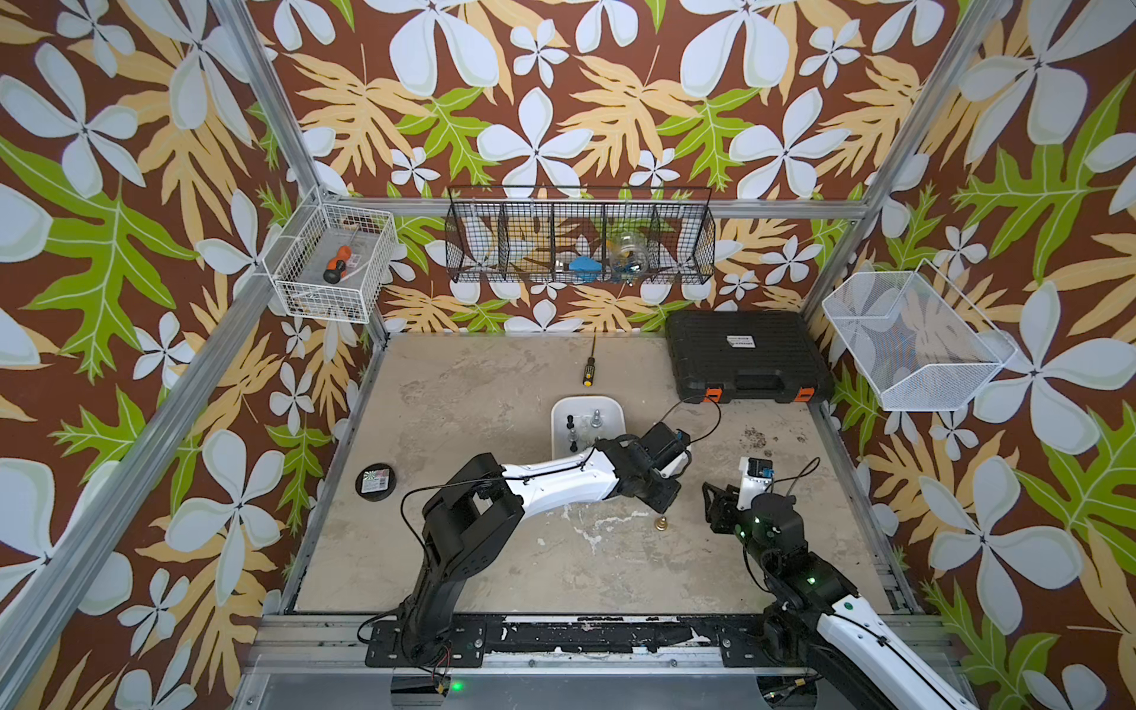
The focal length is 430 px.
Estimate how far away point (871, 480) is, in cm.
97.0
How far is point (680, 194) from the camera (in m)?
0.94
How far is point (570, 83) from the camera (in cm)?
77.8
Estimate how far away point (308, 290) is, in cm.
77.1
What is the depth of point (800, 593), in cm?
59.2
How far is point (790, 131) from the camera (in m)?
0.84
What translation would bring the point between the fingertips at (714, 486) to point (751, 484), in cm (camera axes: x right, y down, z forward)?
2.8, -2.9, -10.4
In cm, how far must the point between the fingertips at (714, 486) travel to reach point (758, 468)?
14.0
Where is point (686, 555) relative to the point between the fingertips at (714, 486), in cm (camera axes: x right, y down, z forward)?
-5.1, 14.1, 1.3
